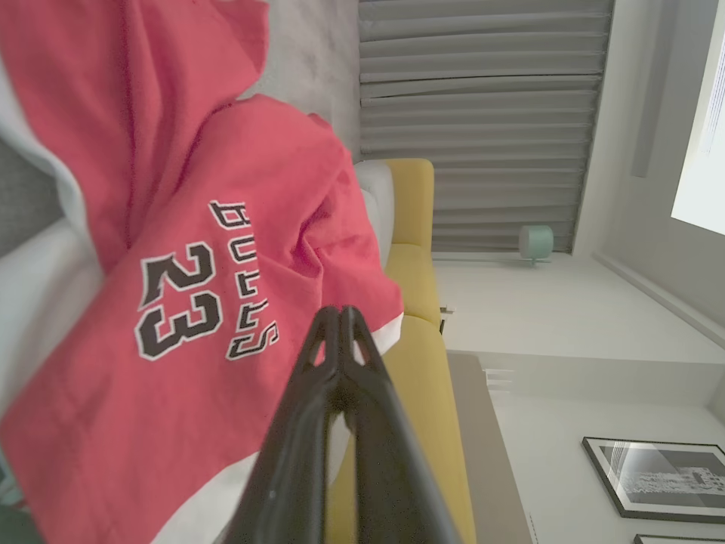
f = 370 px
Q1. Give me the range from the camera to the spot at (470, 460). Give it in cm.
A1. 136.4

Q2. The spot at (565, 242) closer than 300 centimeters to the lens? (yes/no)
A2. no

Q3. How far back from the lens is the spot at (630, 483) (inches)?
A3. 60.0

